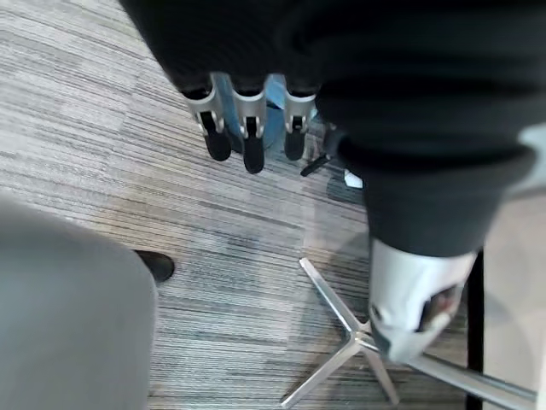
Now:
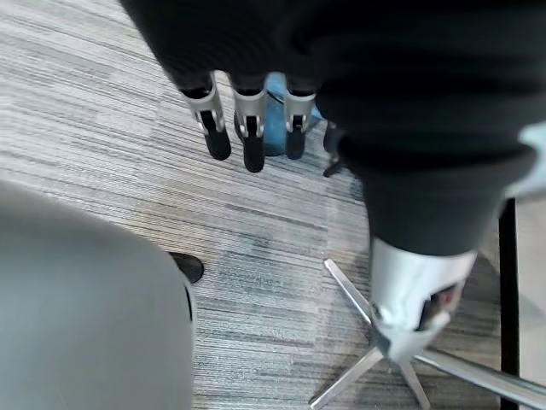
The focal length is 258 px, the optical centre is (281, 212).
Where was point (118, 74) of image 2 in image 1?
[87, 64]
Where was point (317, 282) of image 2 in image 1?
[292, 280]
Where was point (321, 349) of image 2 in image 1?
[293, 347]
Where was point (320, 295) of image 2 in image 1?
[294, 294]
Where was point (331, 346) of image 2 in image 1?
[304, 344]
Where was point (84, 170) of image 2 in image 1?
[46, 163]
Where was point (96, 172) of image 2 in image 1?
[60, 165]
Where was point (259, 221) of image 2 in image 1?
[234, 219]
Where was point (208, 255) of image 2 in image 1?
[180, 254]
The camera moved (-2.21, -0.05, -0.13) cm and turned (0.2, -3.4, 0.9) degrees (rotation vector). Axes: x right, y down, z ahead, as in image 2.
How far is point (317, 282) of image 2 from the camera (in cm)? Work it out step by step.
Match in image 1: (292, 280)
Lens distortion: small
Without the rotation = (292, 280) rotated by (-0.2, 3.4, -0.9) degrees = (308, 281)
Disparity in x = 308 - 317 = -9 px, too small to triangulate
Depth ≈ 63.5 cm
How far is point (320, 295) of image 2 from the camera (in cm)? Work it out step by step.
Match in image 1: (294, 294)
Lens distortion: small
Without the rotation = (294, 294) rotated by (-0.2, 3.4, -0.9) degrees = (311, 295)
Disparity in x = 311 - 320 = -9 px, too small to triangulate
Depth ≈ 63.0 cm
